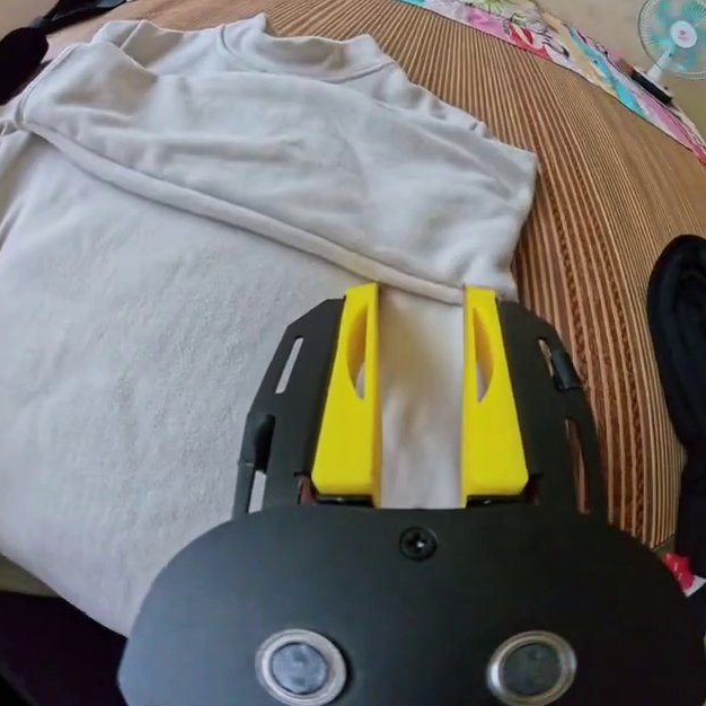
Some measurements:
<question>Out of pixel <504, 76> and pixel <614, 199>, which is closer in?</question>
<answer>pixel <614, 199></answer>
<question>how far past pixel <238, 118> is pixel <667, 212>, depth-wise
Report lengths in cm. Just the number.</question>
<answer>10.4</answer>
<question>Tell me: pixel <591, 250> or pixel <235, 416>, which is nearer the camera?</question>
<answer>pixel <235, 416></answer>
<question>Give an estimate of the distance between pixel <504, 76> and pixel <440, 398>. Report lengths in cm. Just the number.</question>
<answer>58.1</answer>
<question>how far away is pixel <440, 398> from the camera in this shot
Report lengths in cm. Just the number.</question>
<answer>18.4</answer>
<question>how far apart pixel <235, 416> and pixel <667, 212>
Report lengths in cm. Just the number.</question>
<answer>67.9</answer>
